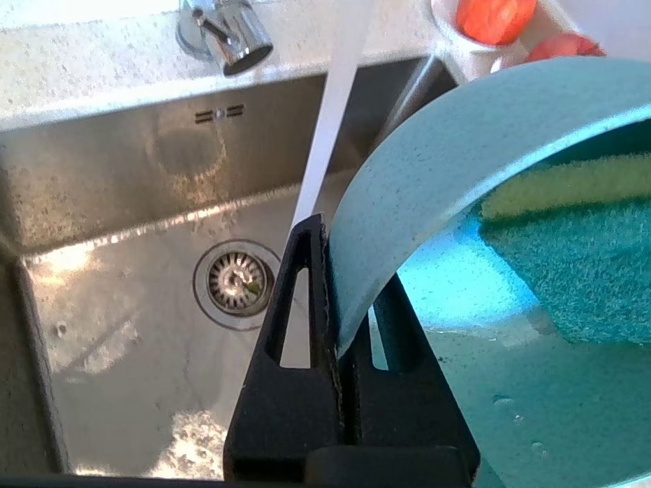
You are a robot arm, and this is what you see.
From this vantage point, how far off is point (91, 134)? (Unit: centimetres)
Around 36.3 cm.
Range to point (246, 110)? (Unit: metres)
The depth is 0.430 m.
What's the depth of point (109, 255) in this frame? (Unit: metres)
Point (109, 255) sits about 0.491 m away.
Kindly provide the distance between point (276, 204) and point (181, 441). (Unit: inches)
Best guess: 11.7 in.
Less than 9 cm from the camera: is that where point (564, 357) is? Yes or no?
No.
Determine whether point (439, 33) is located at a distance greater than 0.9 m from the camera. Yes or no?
No.
